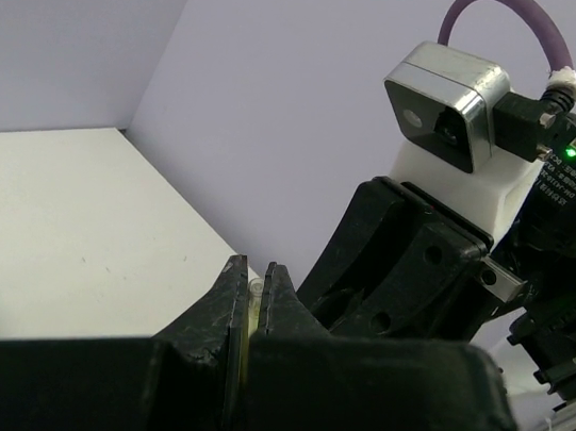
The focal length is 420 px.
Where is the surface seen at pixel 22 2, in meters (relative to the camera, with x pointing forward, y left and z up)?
(0.591, 0.380, 0.306)

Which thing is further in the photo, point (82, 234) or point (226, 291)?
point (82, 234)

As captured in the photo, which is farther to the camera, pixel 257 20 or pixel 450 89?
pixel 257 20

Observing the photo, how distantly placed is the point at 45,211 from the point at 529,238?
64.4 cm

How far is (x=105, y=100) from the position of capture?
2.804ft

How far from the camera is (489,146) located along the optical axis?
0.16 m

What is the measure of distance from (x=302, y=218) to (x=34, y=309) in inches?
18.64

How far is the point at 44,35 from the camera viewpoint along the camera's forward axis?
0.65 metres

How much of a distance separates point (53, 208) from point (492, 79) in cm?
66.2

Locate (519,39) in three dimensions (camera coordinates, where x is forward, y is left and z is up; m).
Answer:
(0.594, -0.323, 0.245)

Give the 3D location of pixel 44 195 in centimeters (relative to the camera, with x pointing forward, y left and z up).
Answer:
(64.7, 38.5, 3.2)

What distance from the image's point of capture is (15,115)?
71.5cm

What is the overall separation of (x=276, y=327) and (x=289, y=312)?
1.1 cm

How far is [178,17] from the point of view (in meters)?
0.84

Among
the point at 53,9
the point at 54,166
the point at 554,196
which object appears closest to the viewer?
the point at 554,196

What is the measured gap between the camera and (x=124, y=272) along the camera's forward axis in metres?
0.63

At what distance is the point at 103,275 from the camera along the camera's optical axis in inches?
23.79

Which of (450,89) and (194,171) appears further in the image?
(194,171)

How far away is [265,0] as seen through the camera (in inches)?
29.73

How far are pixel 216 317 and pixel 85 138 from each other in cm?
83.2

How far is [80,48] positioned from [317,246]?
55.3 cm

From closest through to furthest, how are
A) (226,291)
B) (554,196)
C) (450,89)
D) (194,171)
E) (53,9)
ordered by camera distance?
(226,291) < (450,89) < (554,196) < (53,9) < (194,171)

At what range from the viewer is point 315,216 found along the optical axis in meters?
0.80
